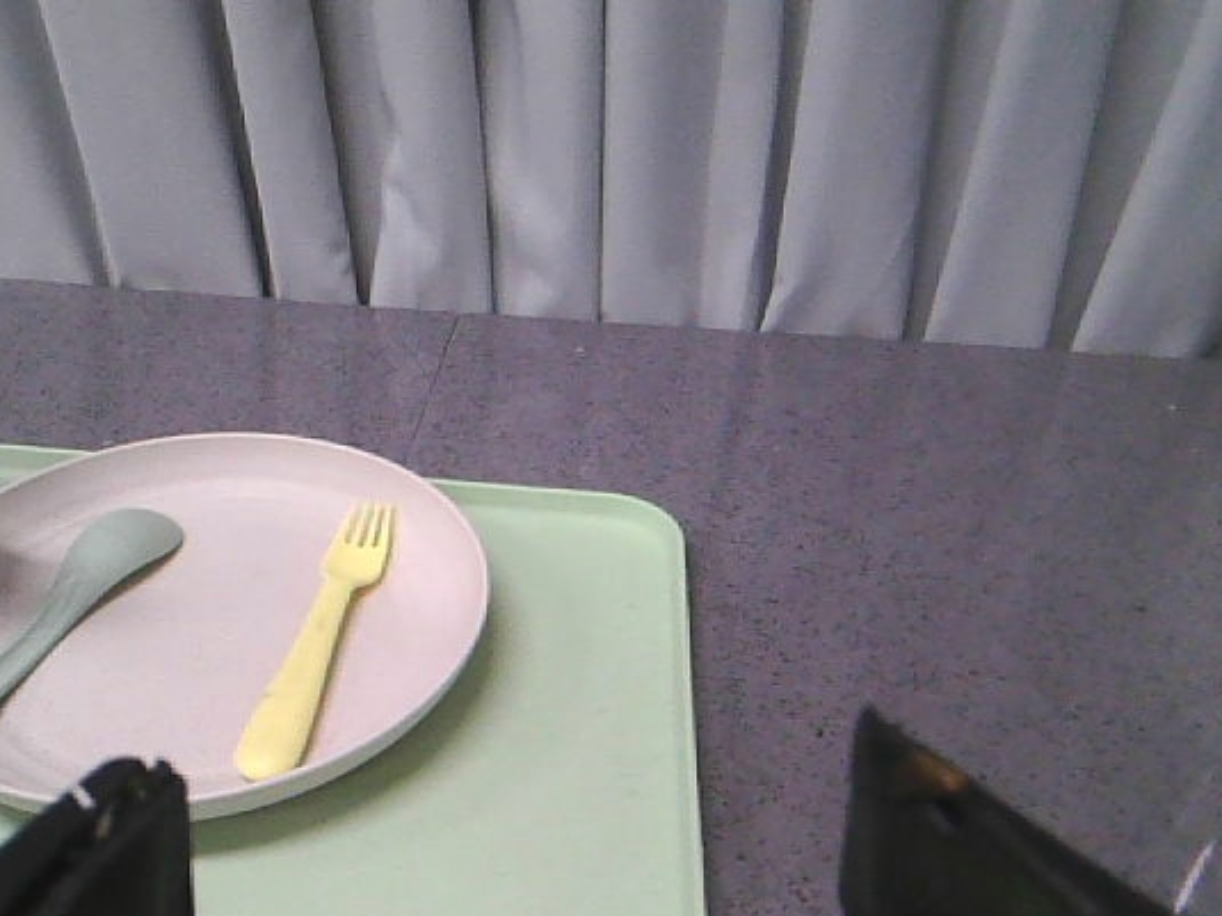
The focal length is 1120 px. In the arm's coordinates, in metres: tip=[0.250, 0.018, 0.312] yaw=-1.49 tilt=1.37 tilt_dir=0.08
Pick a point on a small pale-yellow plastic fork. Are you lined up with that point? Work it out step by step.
Small pale-yellow plastic fork: at (318, 640)
Going straight down, the gripper lands: below the image
Gap right in the image ≈ -0.071 m
Gap up in the image ≈ 0.263 m
Image right, in the arm's axes = (cos(yaw), sin(yaw)) = (cos(-1.49), sin(-1.49)) = (0.081, -0.997)
Image up, in the arm's axes = (-sin(yaw), cos(yaw)) = (0.997, 0.081)
Move = gap right * image right + gap up * image up = -0.071 * (0.081, -0.997) + 0.263 * (0.997, 0.081) = (0.256, 0.092) m
Goal = tip + move = (0.250, 0.018) + (0.256, 0.092) = (0.506, 0.110) m
Distance to move = sqrt(0.256^2 + 0.092^2) = 0.272 m
Lined up (within 0.02 m)? 0.272 >= 0.02, so no
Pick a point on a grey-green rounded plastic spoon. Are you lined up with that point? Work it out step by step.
Grey-green rounded plastic spoon: at (49, 611)
Going straight down, the gripper lands: below the image
Gap right in the image ≈ -0.179 m
Gap up in the image ≈ 0.278 m
Image right, in the arm's axes = (cos(yaw), sin(yaw)) = (cos(-1.49), sin(-1.49)) = (0.081, -0.997)
Image up, in the arm's axes = (-sin(yaw), cos(yaw)) = (0.997, 0.081)
Move = gap right * image right + gap up * image up = -0.179 * (0.081, -0.997) + 0.278 * (0.997, 0.081) = (0.263, 0.201) m
Goal = tip + move = (0.250, 0.018) + (0.263, 0.201) = (0.513, 0.219) m
Distance to move = sqrt(0.263^2 + 0.201^2) = 0.331 m
Lined up (within 0.02 m)? 0.331 >= 0.02, so no
